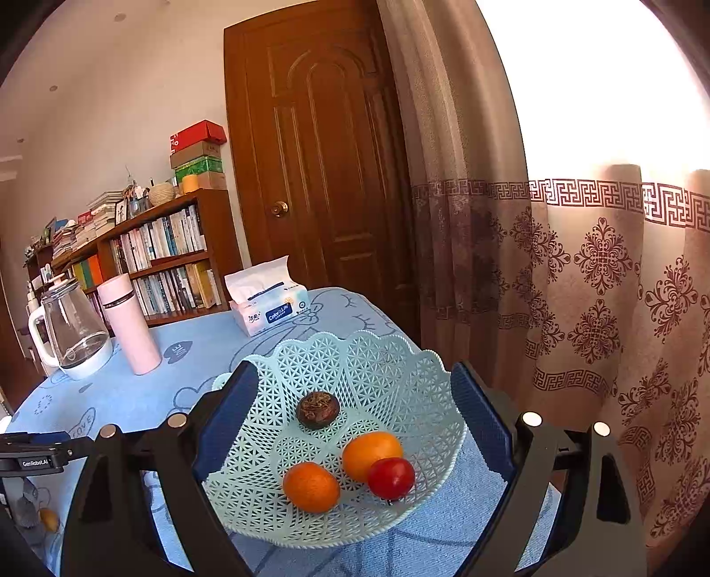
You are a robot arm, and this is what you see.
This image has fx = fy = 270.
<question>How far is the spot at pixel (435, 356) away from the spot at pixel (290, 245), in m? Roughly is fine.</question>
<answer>1.12 meters or so.</answer>
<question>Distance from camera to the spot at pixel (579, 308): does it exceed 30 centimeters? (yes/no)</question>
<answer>Yes.</answer>
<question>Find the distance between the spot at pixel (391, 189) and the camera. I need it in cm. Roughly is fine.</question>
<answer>115 centimeters or so.</answer>
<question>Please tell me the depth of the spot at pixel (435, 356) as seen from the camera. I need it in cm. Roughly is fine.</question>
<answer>I'd estimate 21 centimeters.</answer>
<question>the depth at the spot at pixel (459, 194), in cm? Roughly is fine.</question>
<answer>The depth is 70 centimeters.</answer>
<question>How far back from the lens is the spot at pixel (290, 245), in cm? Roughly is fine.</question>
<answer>Approximately 124 centimeters.</answer>
